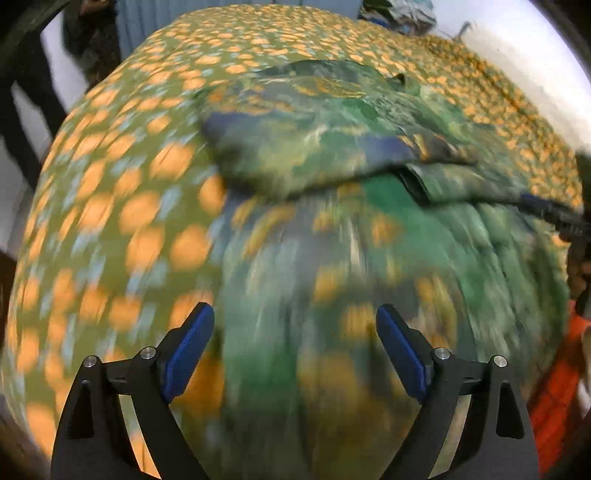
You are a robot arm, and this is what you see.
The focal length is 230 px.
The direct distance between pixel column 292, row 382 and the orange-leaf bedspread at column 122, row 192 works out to 21.1cm.
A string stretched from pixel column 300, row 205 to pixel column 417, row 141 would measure 15.3cm.
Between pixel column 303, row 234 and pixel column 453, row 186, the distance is 17.1cm.
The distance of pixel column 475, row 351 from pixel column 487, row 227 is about 13.7cm.
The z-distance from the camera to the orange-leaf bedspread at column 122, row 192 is 16.5cm.
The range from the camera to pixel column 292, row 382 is 11.7cm.
